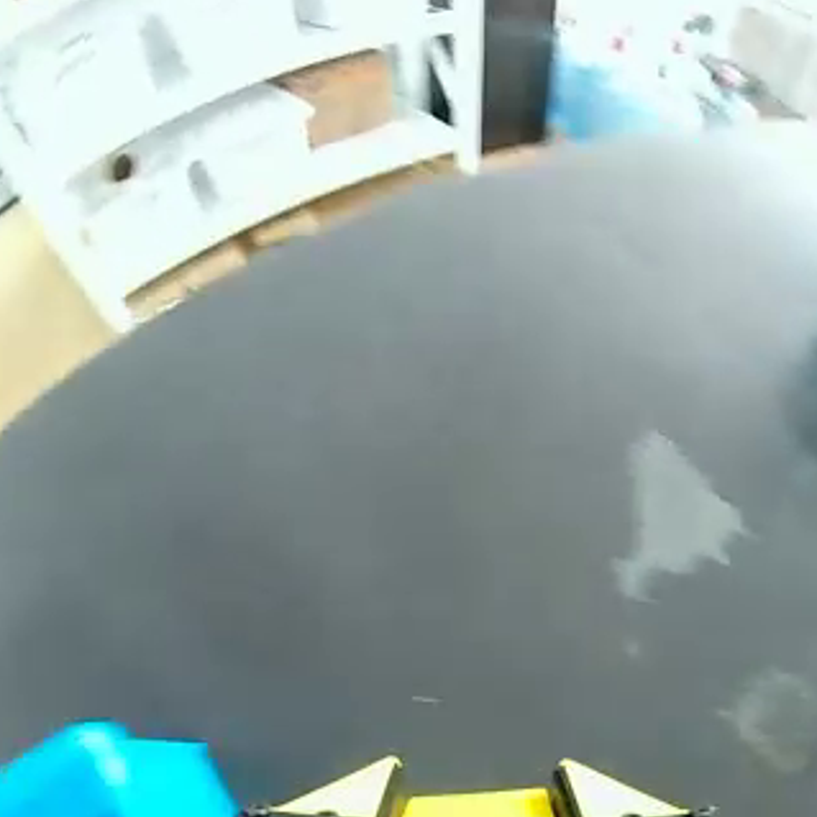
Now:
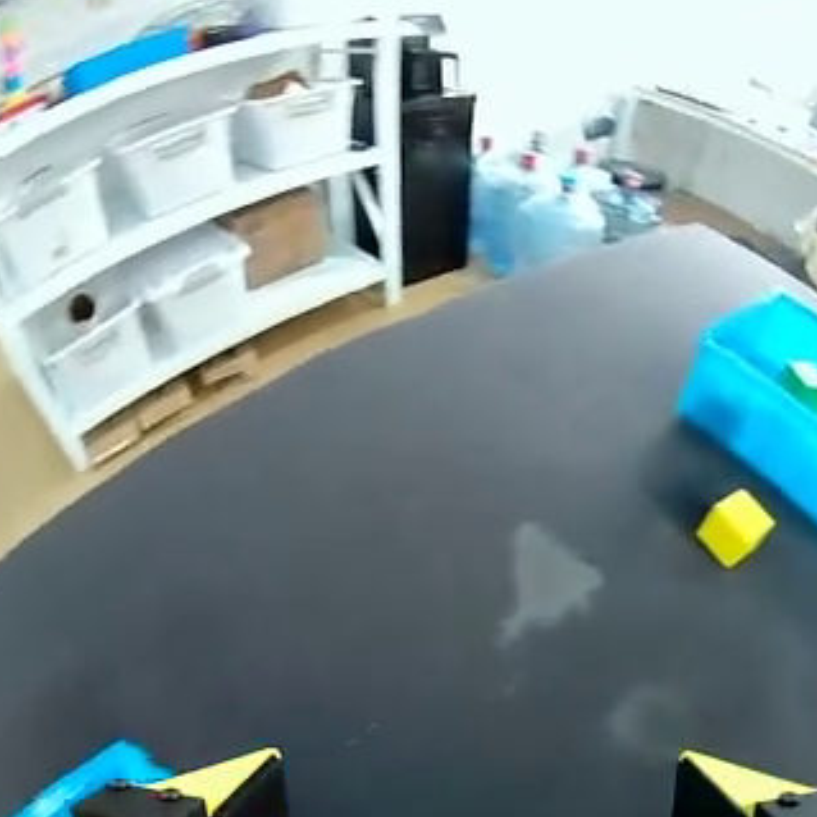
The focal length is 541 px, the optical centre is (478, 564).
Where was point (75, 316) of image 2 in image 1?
[115, 176]
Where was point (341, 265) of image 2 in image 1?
[412, 129]
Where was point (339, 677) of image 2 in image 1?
[395, 625]
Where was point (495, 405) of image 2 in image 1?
[616, 281]
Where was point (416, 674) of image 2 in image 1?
[500, 630]
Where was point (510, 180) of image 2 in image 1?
[598, 60]
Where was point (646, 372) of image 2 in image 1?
[789, 275]
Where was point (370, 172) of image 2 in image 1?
[445, 40]
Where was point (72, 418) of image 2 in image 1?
[113, 280]
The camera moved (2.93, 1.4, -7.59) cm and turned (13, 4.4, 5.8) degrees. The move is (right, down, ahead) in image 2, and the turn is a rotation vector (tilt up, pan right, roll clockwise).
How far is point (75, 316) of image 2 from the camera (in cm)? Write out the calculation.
Match in image 1: (115, 176)
Lens distortion: too large to triangulate
Estimated depth ≈ 89.4 cm
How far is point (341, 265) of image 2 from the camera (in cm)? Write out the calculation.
Match in image 1: (412, 129)
Lens distortion: too large to triangulate
Estimated depth ≈ 148.4 cm
